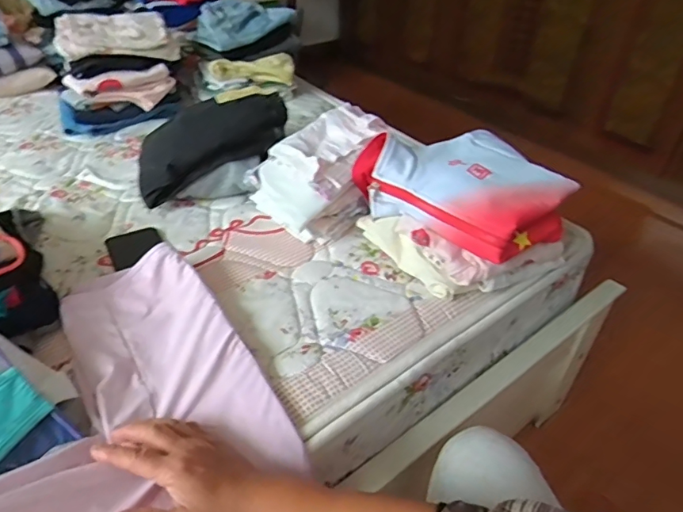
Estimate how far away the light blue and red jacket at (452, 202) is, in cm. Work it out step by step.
Endpoints: (357, 158), (561, 237)
Real size ≈ 34.4 cm
Size in pixels = √((561 - 357)² + (237 - 158)²) = 219 px
Focal length ≈ 490 px
Distance = focal length · real size / size in pixels = 490 · 34.4 / 219 = 77.0 cm
